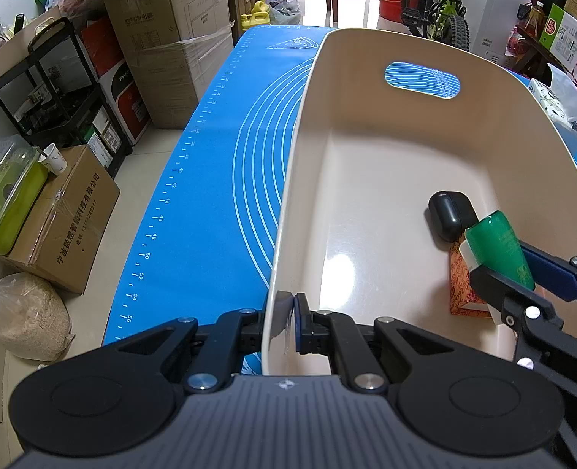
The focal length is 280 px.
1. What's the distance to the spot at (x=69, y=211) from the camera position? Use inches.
About 24.4 in
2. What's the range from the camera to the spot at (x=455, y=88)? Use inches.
About 13.9 in
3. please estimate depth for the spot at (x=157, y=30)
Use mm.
About 617 mm
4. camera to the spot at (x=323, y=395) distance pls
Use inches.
About 2.2 in
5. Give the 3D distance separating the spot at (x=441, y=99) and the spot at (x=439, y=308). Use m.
About 0.206 m
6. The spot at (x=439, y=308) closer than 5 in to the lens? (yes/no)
No
